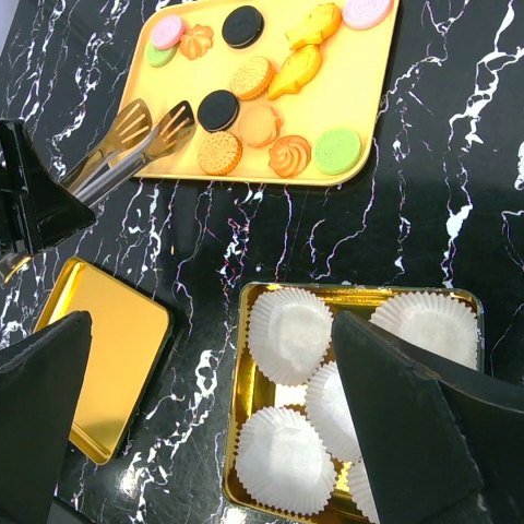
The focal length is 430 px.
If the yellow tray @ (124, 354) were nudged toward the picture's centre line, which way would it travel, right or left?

right

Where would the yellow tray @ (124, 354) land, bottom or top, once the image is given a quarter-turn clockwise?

top

